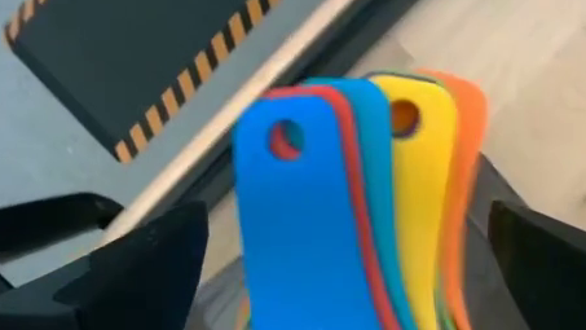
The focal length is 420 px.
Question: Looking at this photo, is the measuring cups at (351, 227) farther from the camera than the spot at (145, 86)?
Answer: No

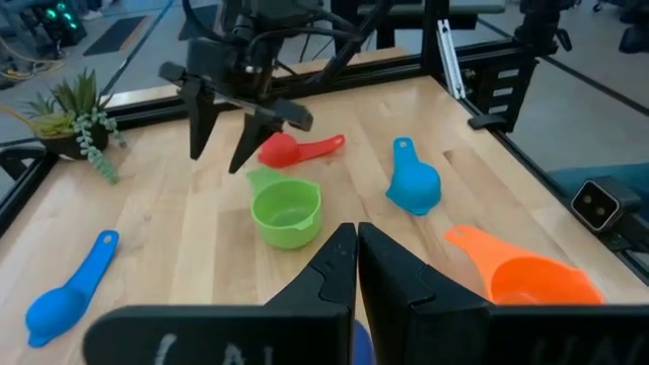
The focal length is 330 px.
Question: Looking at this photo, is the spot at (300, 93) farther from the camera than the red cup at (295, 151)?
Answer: Yes

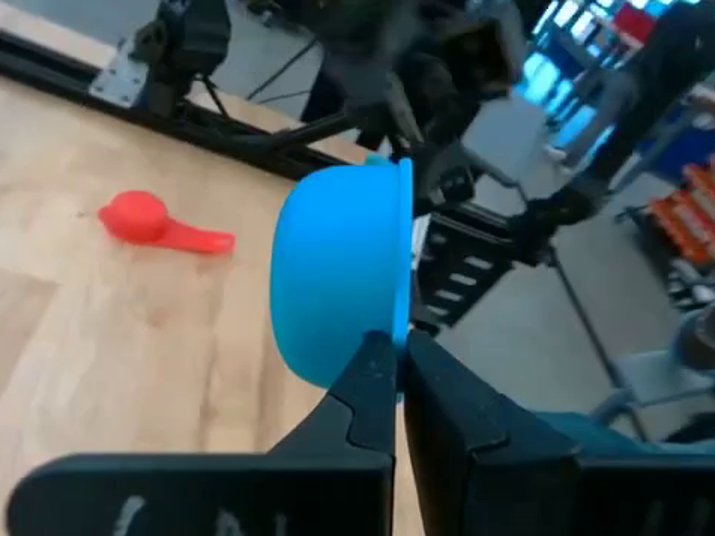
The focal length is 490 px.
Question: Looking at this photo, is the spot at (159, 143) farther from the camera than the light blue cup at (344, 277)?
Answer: Yes

